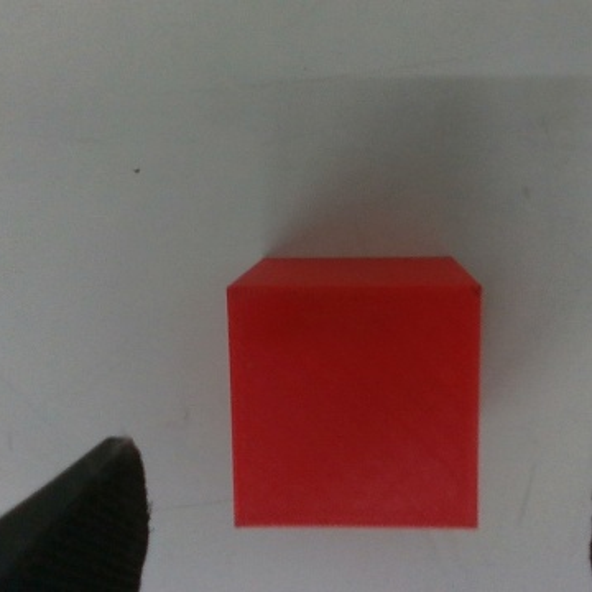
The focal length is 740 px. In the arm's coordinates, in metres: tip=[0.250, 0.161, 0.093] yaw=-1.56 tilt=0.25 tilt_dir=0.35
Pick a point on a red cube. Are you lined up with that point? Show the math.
Red cube: pixel (356, 392)
Going straight down, the gripper lands at: (377, 434)
Error right in the image ≈ -0.005 m
Error up in the image ≈ 0.009 m
Image right, in the arm's axes = (cos(yaw), sin(yaw)) = (cos(-1.56), sin(-1.56)) = (0.011, -1.000)
Image up, in the arm's axes = (-sin(yaw), cos(yaw)) = (1.000, 0.011)
Move = error right · image right + error up · image up = -0.005 · (0.011, -1.000) + 0.009 · (1.000, 0.011) = (0.009, 0.005) m
Target = tip + move = (0.250, 0.161) + (0.009, 0.005) = (0.259, 0.166) m
Length of the move = √(0.009² + 0.005²) = 0.010 m
Lined up (within 0.02 m)? 0.010 < 0.02, so yes
